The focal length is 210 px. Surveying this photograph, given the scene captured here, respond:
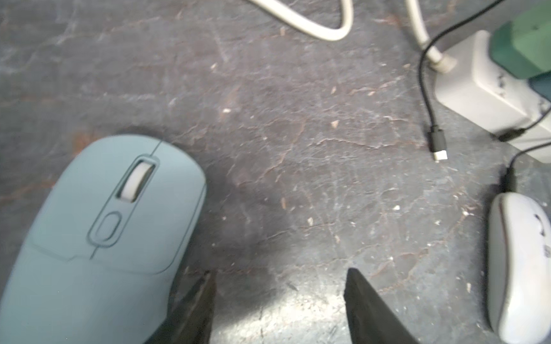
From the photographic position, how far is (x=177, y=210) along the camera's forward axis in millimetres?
99

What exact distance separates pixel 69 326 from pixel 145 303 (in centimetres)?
2.2

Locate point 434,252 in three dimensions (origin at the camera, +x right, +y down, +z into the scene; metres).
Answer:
(0.122, 0.058, 0.164)

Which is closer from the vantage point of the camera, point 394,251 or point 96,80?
point 96,80

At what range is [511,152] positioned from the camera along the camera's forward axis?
0.20 metres

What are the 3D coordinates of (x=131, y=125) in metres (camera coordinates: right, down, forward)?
(-0.080, -0.024, 0.118)

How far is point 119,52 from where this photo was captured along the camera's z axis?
4.71 inches

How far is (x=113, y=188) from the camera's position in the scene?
0.303 feet

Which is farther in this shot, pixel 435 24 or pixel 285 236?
pixel 435 24

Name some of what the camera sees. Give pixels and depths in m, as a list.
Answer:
- grey-blue wireless mouse (102, 237): 0.085 m

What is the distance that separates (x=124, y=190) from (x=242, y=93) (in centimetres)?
8.2

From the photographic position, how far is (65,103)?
4.38 inches

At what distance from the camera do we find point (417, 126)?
6.76 inches

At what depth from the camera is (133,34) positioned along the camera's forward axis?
0.12 m

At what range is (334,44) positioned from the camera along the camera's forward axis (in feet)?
0.52

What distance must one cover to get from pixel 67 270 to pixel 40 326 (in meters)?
0.02

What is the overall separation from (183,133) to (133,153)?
0.03m

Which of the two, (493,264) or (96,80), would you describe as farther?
(493,264)
